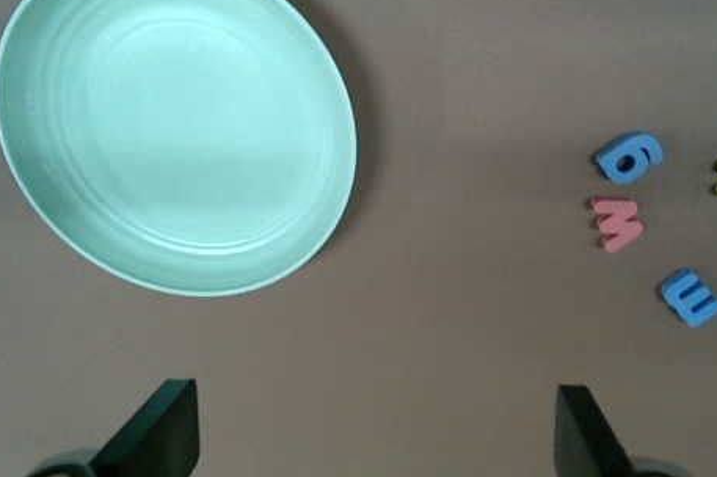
Report the distance the green plate at pixel column 173, row 115 lies ahead of the fingertips along the gripper's heading. Answer in meters. A rough figure will do. Reply in plain English.
Answer: The forward offset of the green plate at pixel column 173, row 115 from the gripper's fingertips along the approach axis is 0.19 m.
To line the hand up with the green plate at pixel column 173, row 115, how far left or right, and how far up or down? Answer in meters. A rough figure will do. Reply in plain English.
Answer: To face the green plate at pixel column 173, row 115 head-on, the hand should translate 0.13 m left and 0.09 m up.
